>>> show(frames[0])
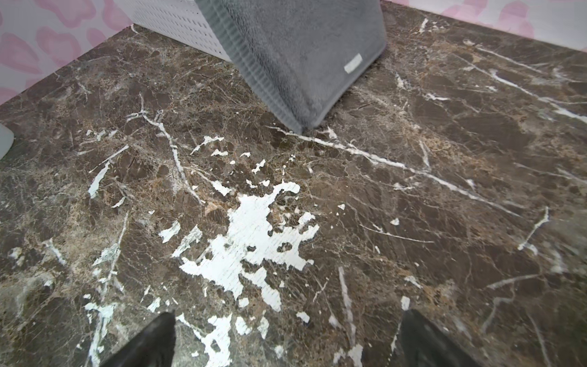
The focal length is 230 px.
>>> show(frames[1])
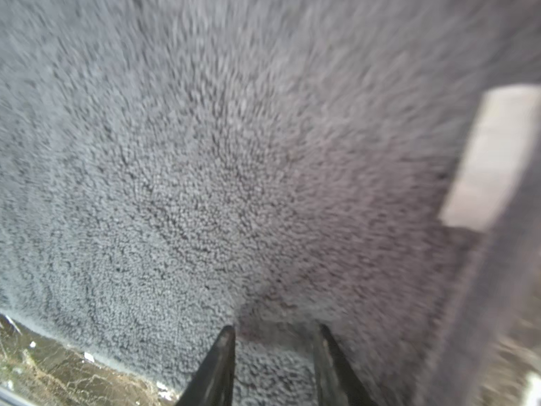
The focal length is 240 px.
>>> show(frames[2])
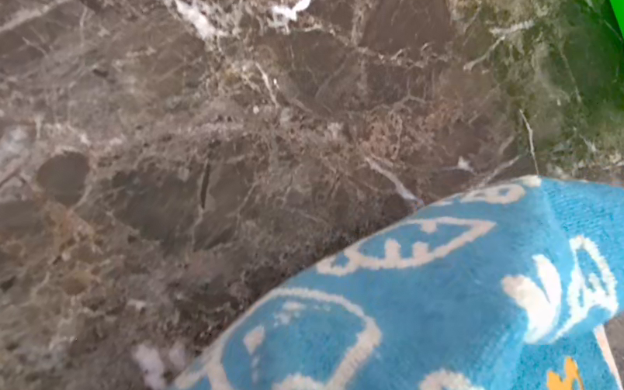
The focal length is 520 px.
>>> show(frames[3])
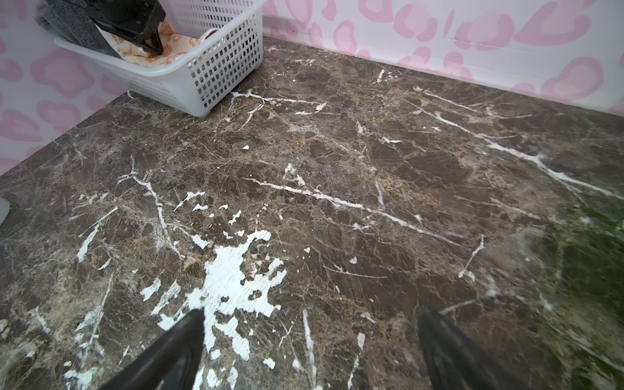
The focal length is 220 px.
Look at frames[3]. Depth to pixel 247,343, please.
20.9 cm

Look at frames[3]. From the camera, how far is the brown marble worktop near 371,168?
29.6 cm

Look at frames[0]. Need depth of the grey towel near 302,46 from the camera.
25.8 cm

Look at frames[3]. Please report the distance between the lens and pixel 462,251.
22.8 cm

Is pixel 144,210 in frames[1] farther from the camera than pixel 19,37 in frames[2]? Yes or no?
No

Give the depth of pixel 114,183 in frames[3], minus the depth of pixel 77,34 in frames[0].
-11.7 cm

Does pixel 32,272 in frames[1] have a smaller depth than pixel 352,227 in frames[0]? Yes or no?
Yes

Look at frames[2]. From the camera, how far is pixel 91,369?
17.4 cm

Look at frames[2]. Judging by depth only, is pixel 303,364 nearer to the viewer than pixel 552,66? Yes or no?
Yes

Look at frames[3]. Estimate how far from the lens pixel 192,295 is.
23.8 cm

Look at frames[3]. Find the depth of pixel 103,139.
40.5 cm

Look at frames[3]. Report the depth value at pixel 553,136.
28.5 cm

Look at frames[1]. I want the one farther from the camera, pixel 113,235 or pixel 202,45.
Pixel 113,235

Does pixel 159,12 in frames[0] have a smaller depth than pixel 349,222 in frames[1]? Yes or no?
No

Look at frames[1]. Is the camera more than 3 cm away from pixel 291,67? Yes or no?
Yes

